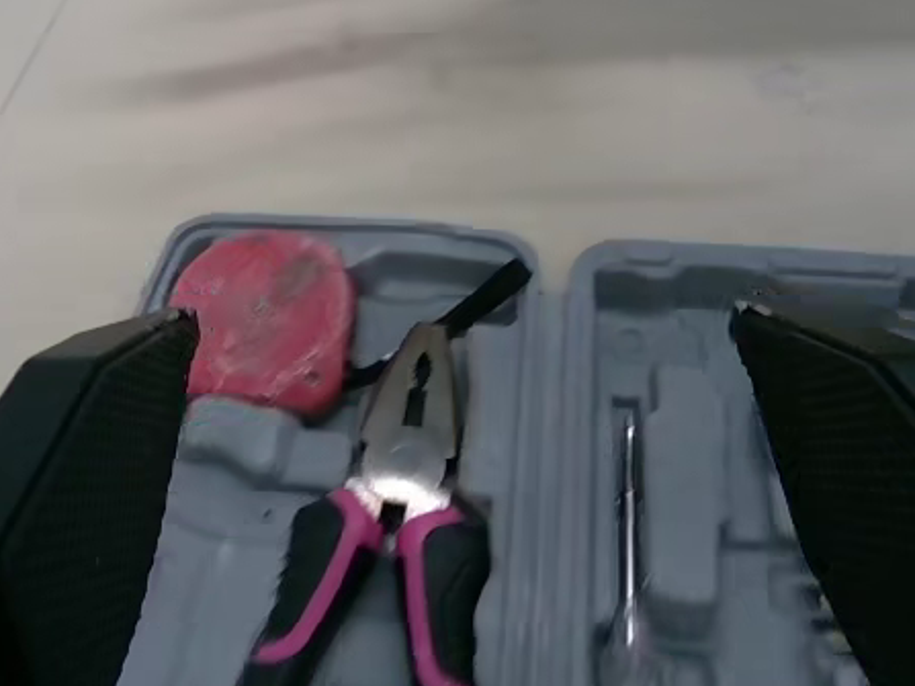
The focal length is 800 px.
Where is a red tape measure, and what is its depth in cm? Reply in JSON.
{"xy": [265, 326], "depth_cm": 23.2}
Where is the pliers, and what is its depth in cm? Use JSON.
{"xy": [402, 476], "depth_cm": 20.3}
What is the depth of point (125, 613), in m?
0.076
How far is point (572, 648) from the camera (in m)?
0.172
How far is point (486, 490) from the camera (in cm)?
19.9
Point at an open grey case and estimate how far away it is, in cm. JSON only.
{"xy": [674, 386], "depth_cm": 21.2}
